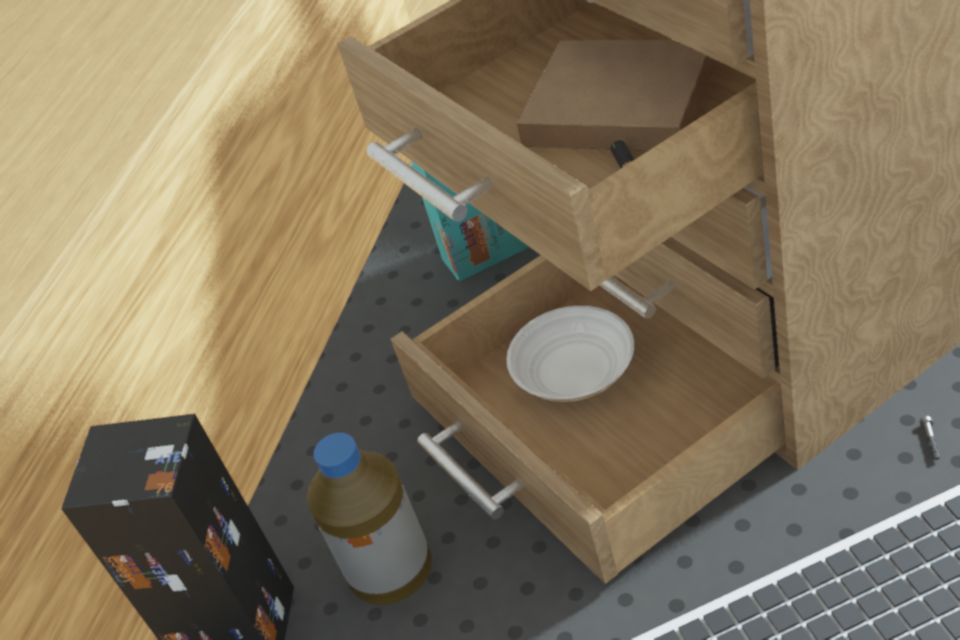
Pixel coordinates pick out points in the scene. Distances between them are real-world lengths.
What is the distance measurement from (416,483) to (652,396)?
0.673 ft

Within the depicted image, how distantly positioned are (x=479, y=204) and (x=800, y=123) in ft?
0.671

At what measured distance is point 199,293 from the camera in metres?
1.335

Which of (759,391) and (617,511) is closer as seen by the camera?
(617,511)

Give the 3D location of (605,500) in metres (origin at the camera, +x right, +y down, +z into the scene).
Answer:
(0.095, 0.137, 0.936)

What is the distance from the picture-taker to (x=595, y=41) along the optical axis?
0.872 m

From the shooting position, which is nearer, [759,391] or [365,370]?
[759,391]

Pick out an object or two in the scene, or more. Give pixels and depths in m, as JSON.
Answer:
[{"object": "bottle", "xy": [368, 521], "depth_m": 0.863}, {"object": "bowl", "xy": [570, 353], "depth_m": 1.050}]

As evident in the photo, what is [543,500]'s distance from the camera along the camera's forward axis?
2.946 feet

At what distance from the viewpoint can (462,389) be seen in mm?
953

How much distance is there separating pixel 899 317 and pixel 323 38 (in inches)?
36.17

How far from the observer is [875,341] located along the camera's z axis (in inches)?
35.73

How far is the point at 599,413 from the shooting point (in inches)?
39.36

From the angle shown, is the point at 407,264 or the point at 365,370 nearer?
the point at 365,370

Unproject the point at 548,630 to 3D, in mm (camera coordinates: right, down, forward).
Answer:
(49, 222, 882)

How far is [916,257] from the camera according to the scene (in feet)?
2.899

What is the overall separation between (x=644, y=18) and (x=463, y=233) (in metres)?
0.427

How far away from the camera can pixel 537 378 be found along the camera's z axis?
1.035m
